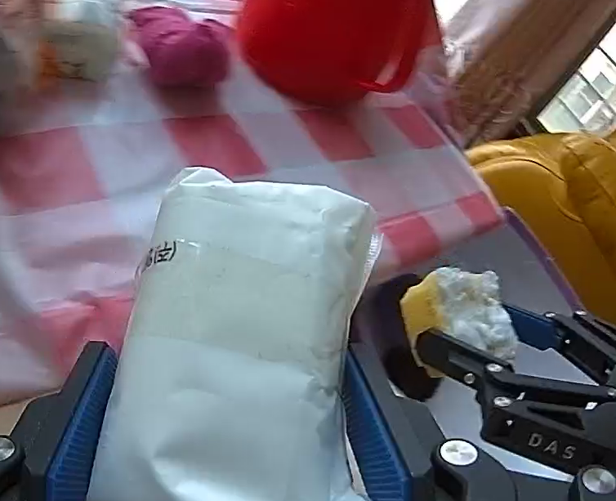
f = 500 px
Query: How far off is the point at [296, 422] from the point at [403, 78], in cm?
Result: ~30.0 centimeters
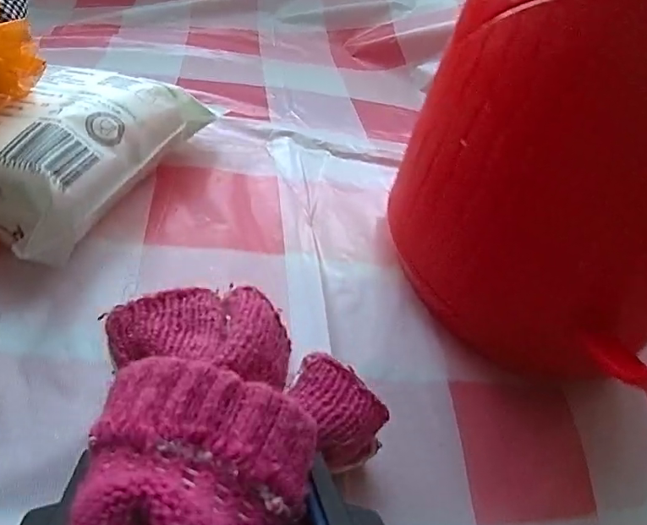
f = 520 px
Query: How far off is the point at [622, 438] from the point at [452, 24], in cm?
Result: ~31.2 centimeters
